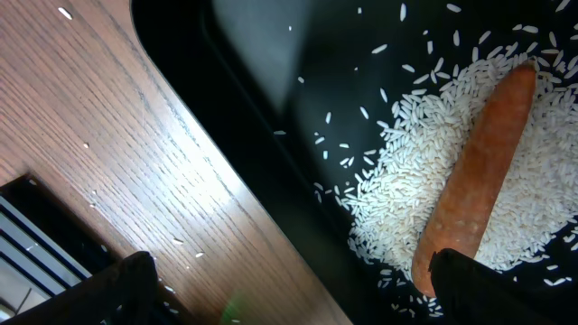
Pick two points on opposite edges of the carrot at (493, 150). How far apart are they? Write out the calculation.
Real span: about 13.0 cm
Opposite edges: (424, 294), (533, 68)
Apparent span = sqrt((533 - 424)^2 + (294 - 68)^2) = 251 px
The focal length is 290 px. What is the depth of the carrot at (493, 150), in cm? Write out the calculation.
Depth = focal length * real span / apparent span = 290 * 13.0 / 251 = 15.0 cm
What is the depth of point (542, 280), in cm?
18.4
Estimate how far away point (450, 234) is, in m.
0.15
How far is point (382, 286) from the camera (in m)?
0.20
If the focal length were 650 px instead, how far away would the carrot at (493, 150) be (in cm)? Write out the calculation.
Depth = focal length * real span / apparent span = 650 * 13.0 / 251 = 33.7 cm
